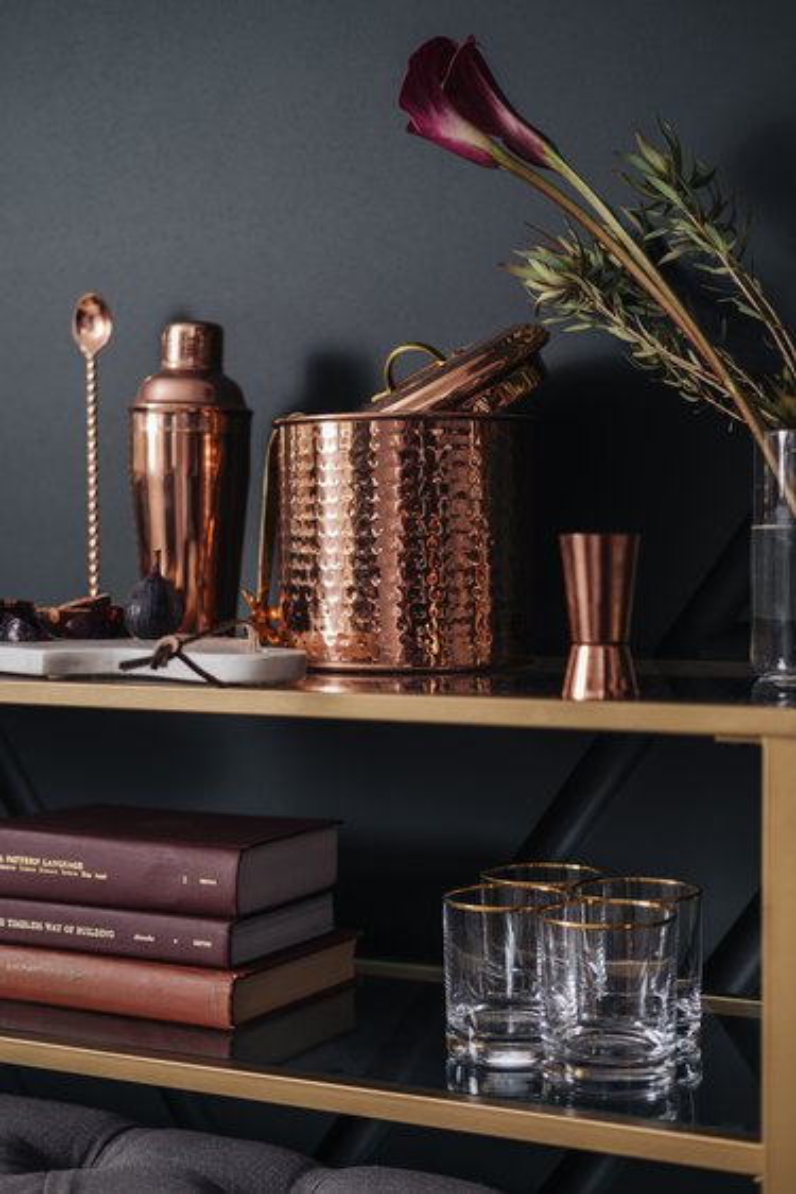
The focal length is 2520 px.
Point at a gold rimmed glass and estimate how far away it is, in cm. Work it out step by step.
Pixel: (610, 993)
Edge pixels: (606, 899), (614, 1088)
Apparent size = √((614 − 606)² + (1088 − 899)²) = 189 px
True size ≈ 10.9 cm
Depth = focal length × true size ÷ apparent size = 2520 × 10.9 ÷ 189 = 145.3 cm
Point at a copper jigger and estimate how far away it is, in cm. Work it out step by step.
Pixel: (599, 615)
Edge pixels: (599, 534), (599, 700)
Apparent size = 700 − 534 = 166 px
True size ≈ 9.5 cm
Depth = focal length × true size ÷ apparent size = 2520 × 9.5 ÷ 166 = 144.2 cm
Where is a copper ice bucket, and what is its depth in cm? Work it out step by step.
Pixel: (404, 536)
Edge pixels: (323, 417), (485, 663)
Apparent size = √((485 − 323)² + (663 − 417)²) = 295 px
True size ≈ 18.1 cm
Depth = focal length × true size ÷ apparent size = 2520 × 18.1 ÷ 295 = 154.6 cm
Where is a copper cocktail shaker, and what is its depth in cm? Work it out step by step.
Pixel: (192, 472)
Edge pixels: (185, 323), (200, 629)
Apparent size = √((200 − 185)² + (629 − 323)²) = 306 px
True size ≈ 20.5 cm
Depth = focal length × true size ÷ apparent size = 2520 × 20.5 ÷ 306 = 168.8 cm
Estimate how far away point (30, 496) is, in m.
1.912
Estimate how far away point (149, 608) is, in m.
1.585
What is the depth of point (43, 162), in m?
1.900
